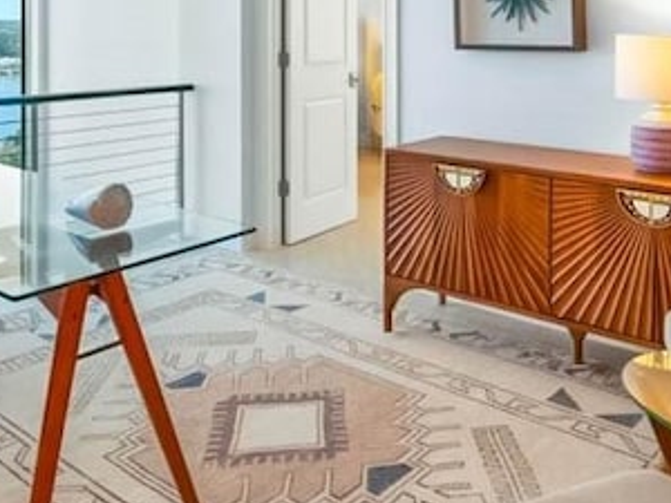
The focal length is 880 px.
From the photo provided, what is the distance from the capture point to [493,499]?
2589 mm

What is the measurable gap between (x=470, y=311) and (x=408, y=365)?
0.77 m

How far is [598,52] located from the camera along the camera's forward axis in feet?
12.4

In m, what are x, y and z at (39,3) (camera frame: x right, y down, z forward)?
(-2.27, -1.89, 6.38)

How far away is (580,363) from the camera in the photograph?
11.8 feet

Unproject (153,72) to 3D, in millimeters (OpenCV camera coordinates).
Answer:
(-1243, -1217, 5798)

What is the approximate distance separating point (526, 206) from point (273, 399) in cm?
122

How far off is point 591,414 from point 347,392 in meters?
0.83

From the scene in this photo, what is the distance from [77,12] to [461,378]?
4.25 m

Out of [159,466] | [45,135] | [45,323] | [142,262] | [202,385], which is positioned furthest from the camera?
[45,135]

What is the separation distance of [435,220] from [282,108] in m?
1.69

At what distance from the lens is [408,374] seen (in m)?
3.46

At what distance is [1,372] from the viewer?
334cm

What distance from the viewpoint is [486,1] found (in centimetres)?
401

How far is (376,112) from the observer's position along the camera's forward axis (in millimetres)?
8957

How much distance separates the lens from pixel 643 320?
3265 mm

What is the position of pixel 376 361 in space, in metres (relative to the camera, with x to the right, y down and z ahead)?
(0.16, 0.43, 3.58)

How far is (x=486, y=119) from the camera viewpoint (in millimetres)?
4161

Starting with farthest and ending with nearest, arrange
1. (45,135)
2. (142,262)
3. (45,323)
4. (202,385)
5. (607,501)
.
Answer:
(45,135)
(45,323)
(202,385)
(142,262)
(607,501)

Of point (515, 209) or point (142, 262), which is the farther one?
point (515, 209)

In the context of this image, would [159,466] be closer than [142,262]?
No

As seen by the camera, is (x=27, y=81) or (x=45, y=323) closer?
(x=45, y=323)

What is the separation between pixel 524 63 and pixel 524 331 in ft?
3.91
